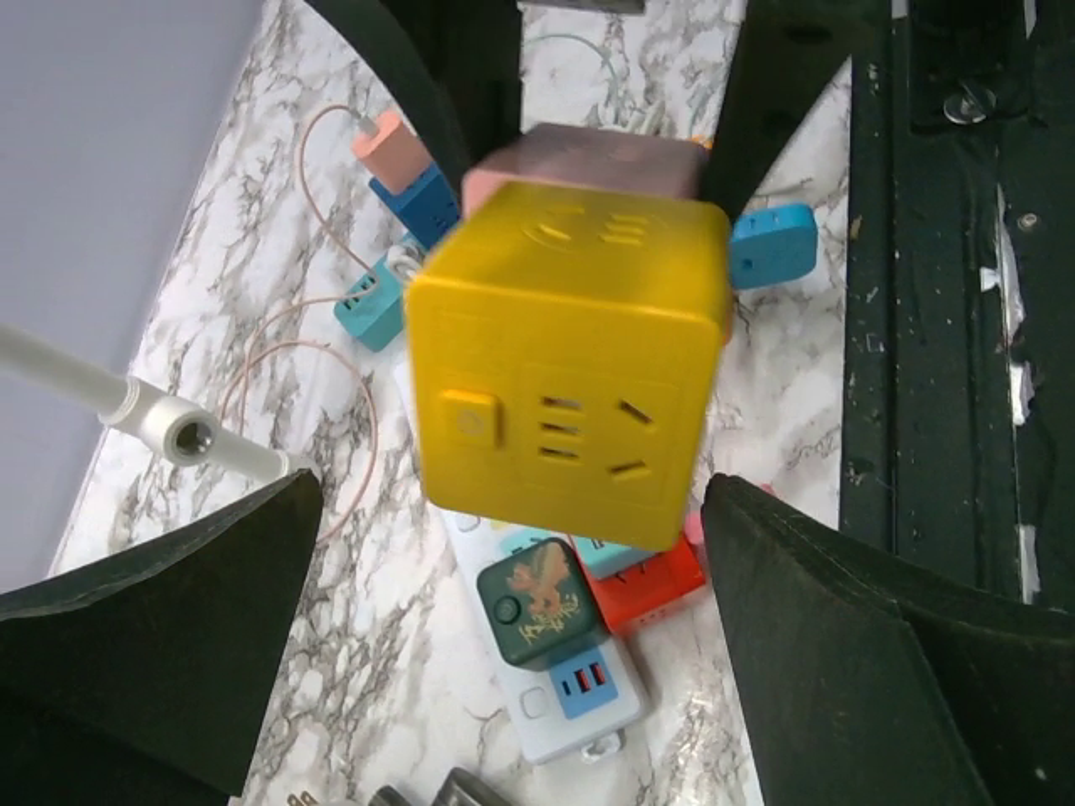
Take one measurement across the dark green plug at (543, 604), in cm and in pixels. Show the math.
True size ≈ 5.7 cm
Edges: (493, 628), (587, 585)
Size in pixels = √((587 − 493)² + (628 − 585)²) = 103 px
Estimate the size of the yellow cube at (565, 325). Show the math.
True size ≈ 7.9 cm
Edges: (527, 524), (591, 191)
Size in pixels = √((591 − 527)² + (524 − 191)²) = 339 px
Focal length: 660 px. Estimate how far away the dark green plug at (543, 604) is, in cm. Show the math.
Distance from the camera = focal length × true size ÷ size in pixels = 660 × 5.7 ÷ 103 = 36.5 cm
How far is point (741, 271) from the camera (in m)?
0.425
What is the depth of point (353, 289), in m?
0.576
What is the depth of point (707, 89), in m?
0.542
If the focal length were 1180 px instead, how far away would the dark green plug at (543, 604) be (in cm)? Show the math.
Distance from the camera = focal length × true size ÷ size in pixels = 1180 × 5.7 ÷ 103 = 65.3 cm
